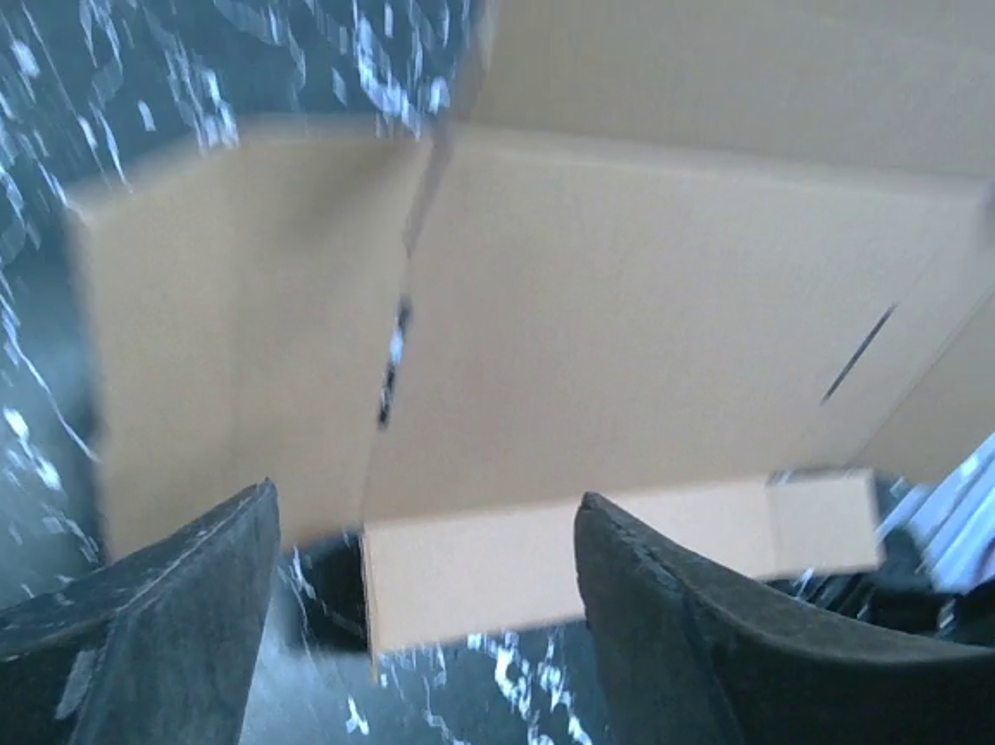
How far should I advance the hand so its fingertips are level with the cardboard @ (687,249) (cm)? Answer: About 14.0 cm.
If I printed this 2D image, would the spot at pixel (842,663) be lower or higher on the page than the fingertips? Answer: Lower.
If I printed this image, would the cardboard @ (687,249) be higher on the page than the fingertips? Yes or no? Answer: Yes.
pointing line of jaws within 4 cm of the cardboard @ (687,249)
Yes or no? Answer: No.
